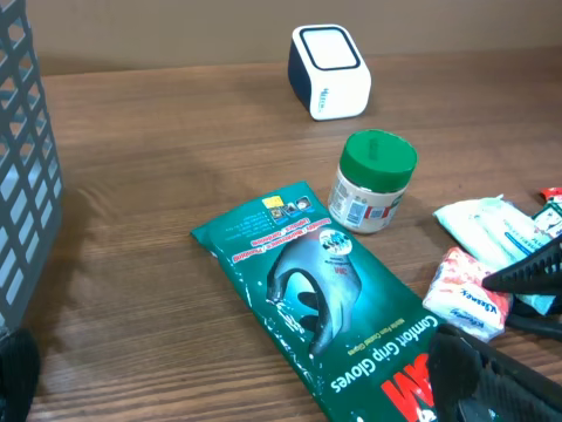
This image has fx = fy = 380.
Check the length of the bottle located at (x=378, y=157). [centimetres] 10.1
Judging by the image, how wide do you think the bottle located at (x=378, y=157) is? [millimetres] 63
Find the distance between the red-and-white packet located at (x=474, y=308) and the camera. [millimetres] 300
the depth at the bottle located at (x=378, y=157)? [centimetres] 34.4
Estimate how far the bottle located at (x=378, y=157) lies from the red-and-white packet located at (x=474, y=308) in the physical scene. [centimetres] 14.7
